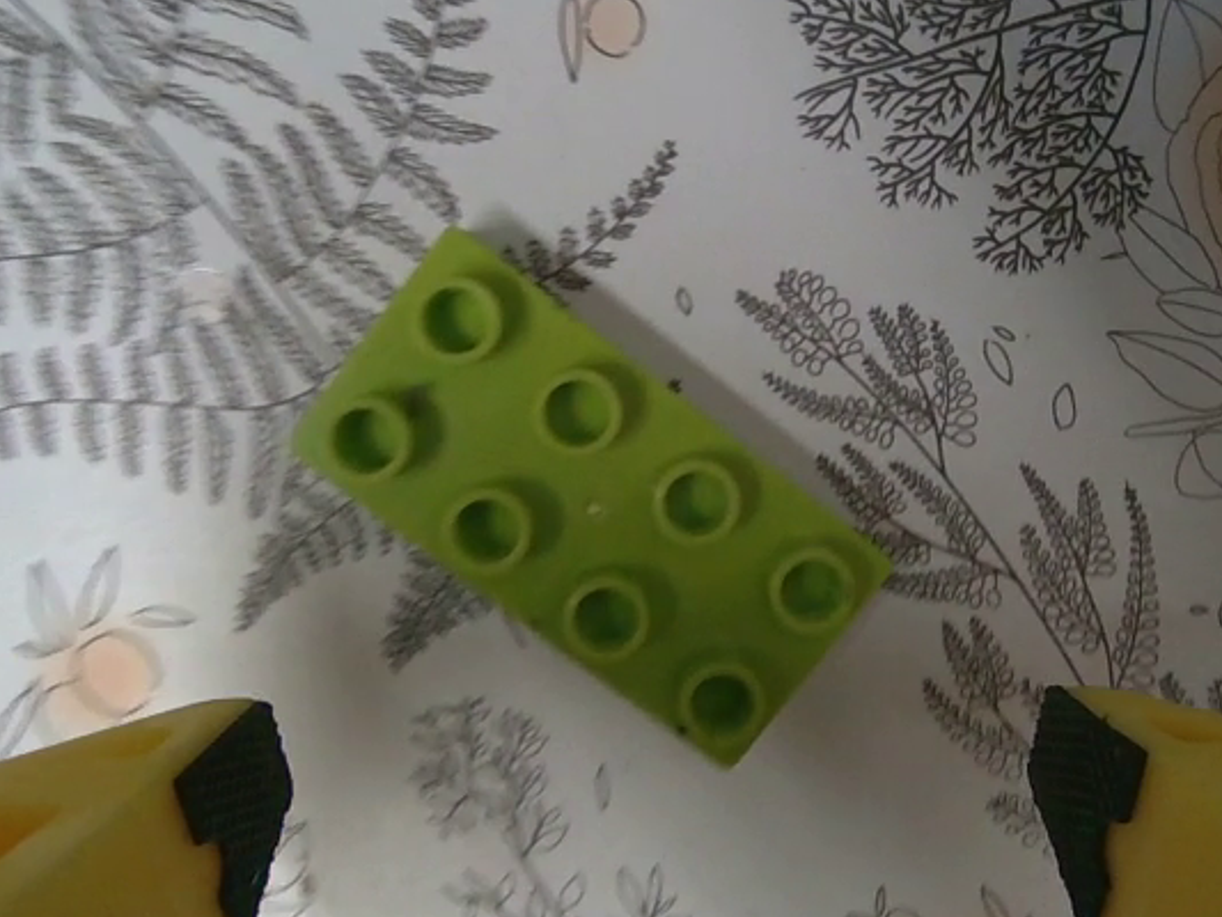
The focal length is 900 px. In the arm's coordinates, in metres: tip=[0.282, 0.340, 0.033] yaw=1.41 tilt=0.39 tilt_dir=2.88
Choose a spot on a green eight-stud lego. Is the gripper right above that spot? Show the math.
Green eight-stud lego: pixel (597, 512)
Spot straight below the gripper: (656, 709)
Offset right in the image: about -0.007 m
Offset up in the image: about 0.023 m
Image right, in the arm's axes = (cos(yaw), sin(yaw)) = (cos(1.41), sin(1.41)) = (0.160, 0.987)
Image up, in the arm's axes = (-sin(yaw), cos(yaw)) = (-0.987, 0.160)
Move = offset right * image right + offset up * image up = -0.007 * (0.160, 0.987) + 0.023 * (-0.987, 0.160) = (-0.024, -0.003) m
Goal = tip + move = (0.282, 0.340) + (-0.024, -0.003) = (0.258, 0.337) m
Length of the move = sqrt((-0.024)^2 + (-0.003)^2) = 0.024 m
Lined up (within 0.02 m)? 0.024 >= 0.02, so no
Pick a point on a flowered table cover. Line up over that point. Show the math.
Flowered table cover: pixel (1101, 53)
Spot straight below the gripper: (656, 709)
Offset right in the image: about 0.056 m
Offset up in the image: about 0.076 m
Image right, in the arm's axes = (cos(yaw), sin(yaw)) = (cos(1.41), sin(1.41)) = (0.160, 0.987)
Image up, in the arm's axes = (-sin(yaw), cos(yaw)) = (-0.987, 0.160)
Move = offset right * image right + offset up * image up = 0.056 * (0.160, 0.987) + 0.076 * (-0.987, 0.160) = (-0.066, 0.067) m
Goal = tip + move = (0.282, 0.340) + (-0.066, 0.067) = (0.216, 0.407) m
Length of the move = sqrt((-0.066)^2 + 0.067^2) = 0.094 m
Lined up to begin with (within 0.02 m)? 0.094 >= 0.02, so no
